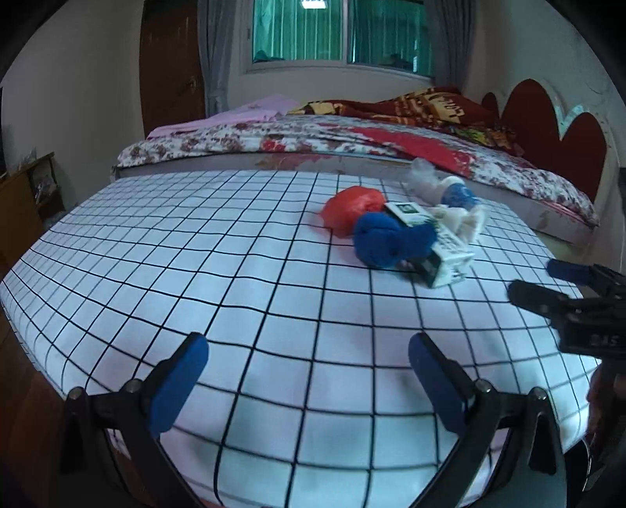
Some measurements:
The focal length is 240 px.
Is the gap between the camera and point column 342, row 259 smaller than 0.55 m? yes
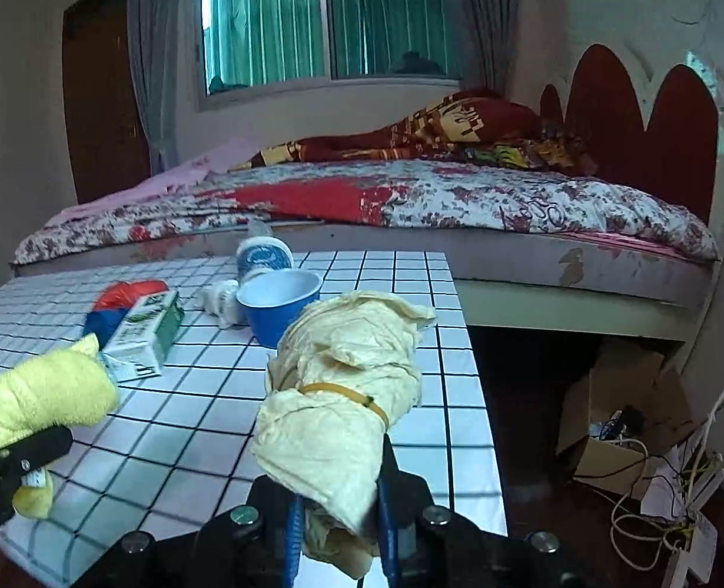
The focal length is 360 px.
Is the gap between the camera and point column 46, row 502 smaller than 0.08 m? no
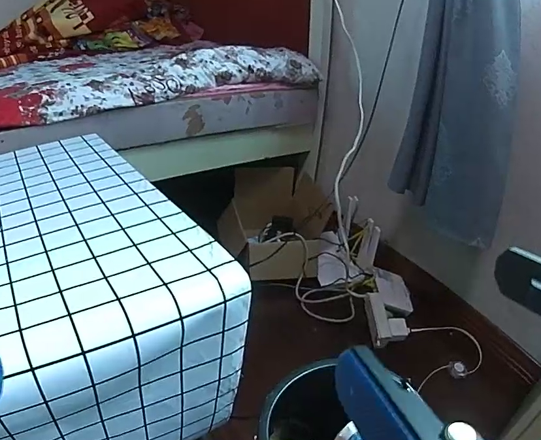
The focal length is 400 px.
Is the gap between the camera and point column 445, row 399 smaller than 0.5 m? no
